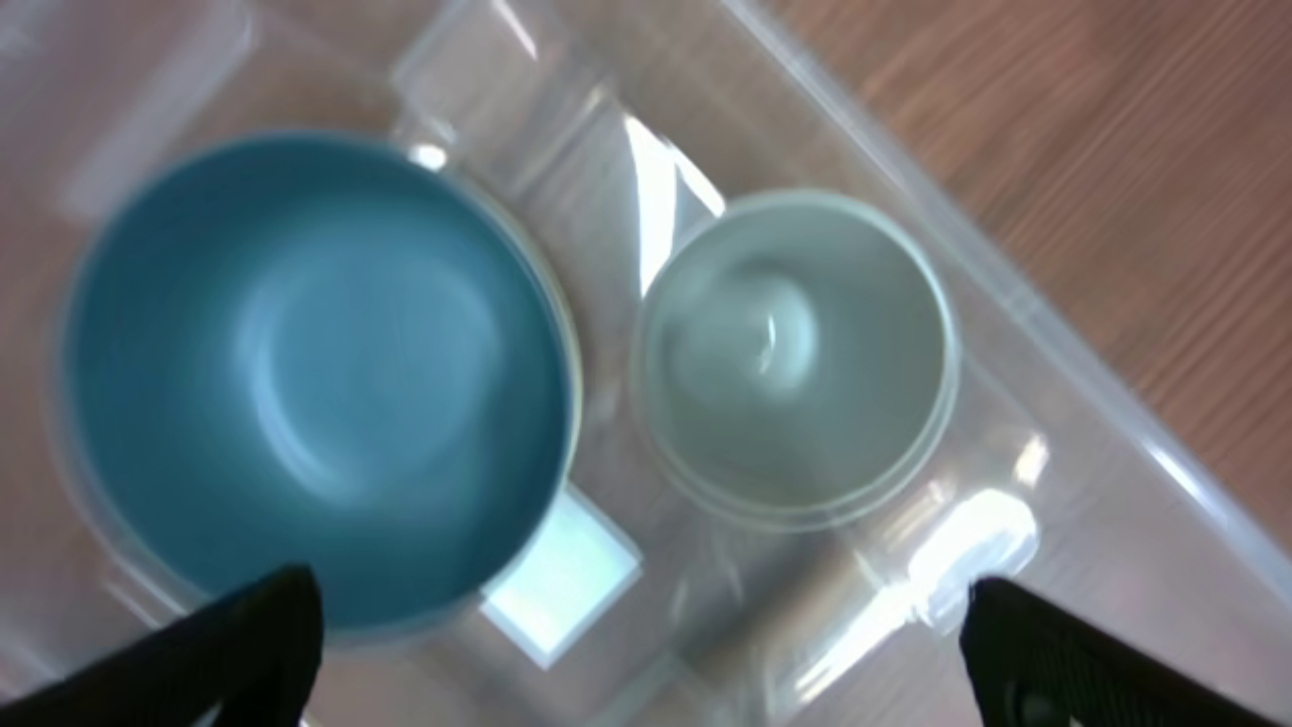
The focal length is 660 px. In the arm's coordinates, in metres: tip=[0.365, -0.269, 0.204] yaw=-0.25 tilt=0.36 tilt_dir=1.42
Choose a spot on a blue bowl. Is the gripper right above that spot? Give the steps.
Blue bowl: at (319, 374)
Where the gripper would land: (664, 394)
Error right in the image ≈ -0.146 m
Error up in the image ≈ 0.009 m
Image right, in the arm's axes = (cos(yaw), sin(yaw)) = (cos(-0.25), sin(-0.25)) = (0.969, -0.247)
Image up, in the arm's axes = (-sin(yaw), cos(yaw)) = (0.247, 0.969)
Move = error right × image right + error up × image up = -0.146 × (0.969, -0.247) + 0.009 × (0.247, 0.969) = (-0.139, 0.045) m
New position = tip + move = (0.365, -0.269) + (-0.139, 0.045) = (0.226, -0.224) m
Length of the move = √((-0.139)² + 0.045²) = 0.146 m
Lined up (within 0.02 m)? 0.146 ≥ 0.02, so no
